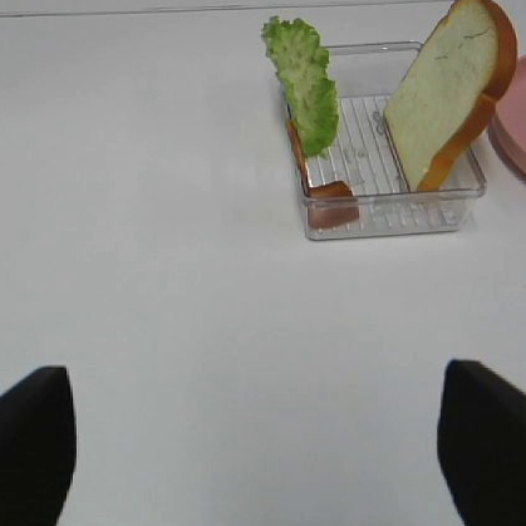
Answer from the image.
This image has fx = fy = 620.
Question: Would the lettuce make it through a 3in-wide passage?
Answer: Yes.

